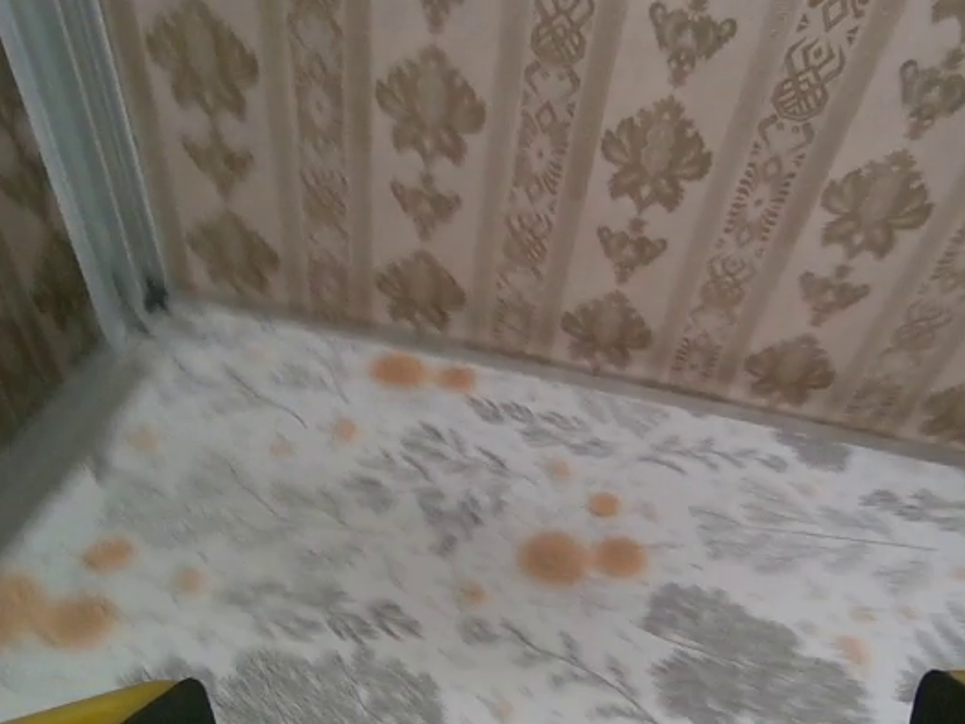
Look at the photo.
### how far is the tan strip at x=772, y=41 away from the gripper tips
(1) 60.0 cm
(2) 41.1 cm
(3) 28.2 cm
(2)

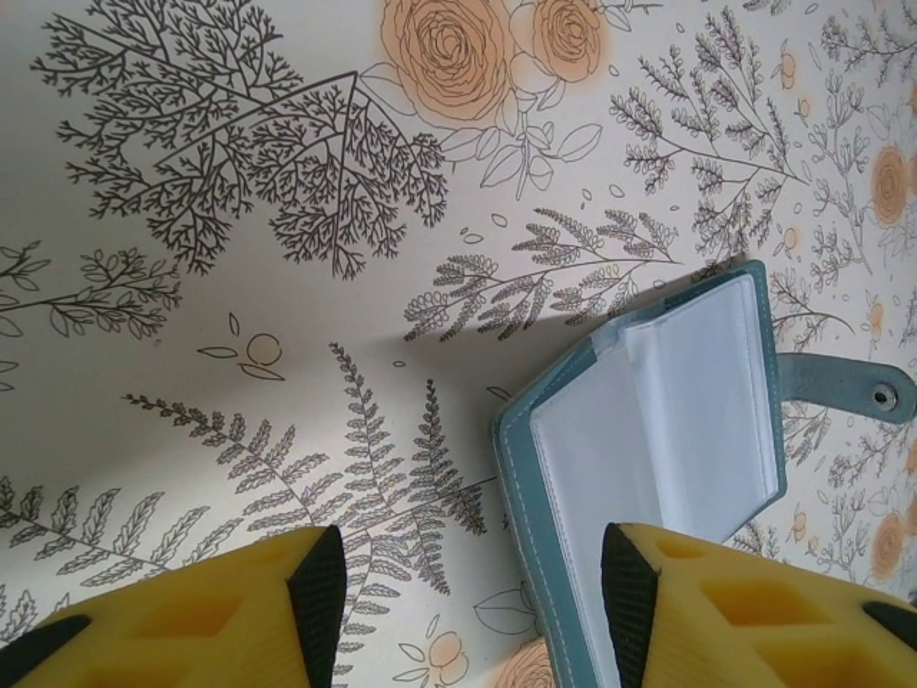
### how far is the teal strap at x=874, y=390 away from the gripper tips
(1) 32.6 cm
(2) 17.0 cm
(3) 4.6 cm
(4) 8.9 cm
(2)

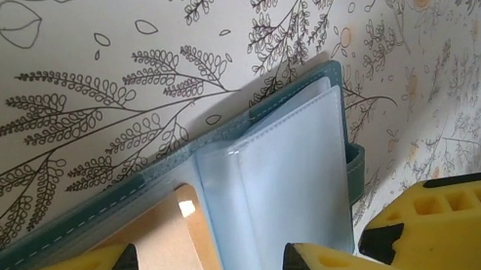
### how far is the wallet at x=275, y=174 away from the gripper tips
(1) 7.2 cm
(2) 12.3 cm
(3) 4.2 cm
(3)

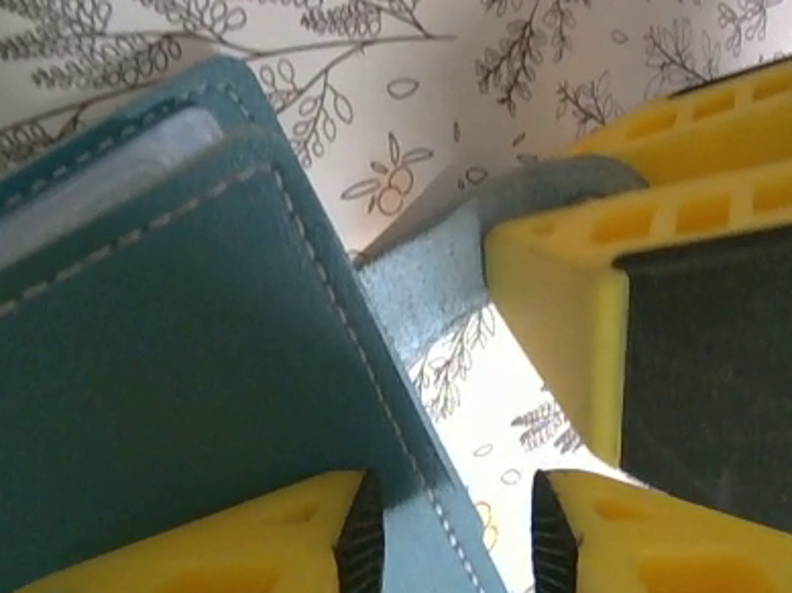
### how far is the card holder at x=184, y=359 away from the gripper tips
(1) 2.1 cm
(2) 3.8 cm
(3) 1.1 cm
(2)

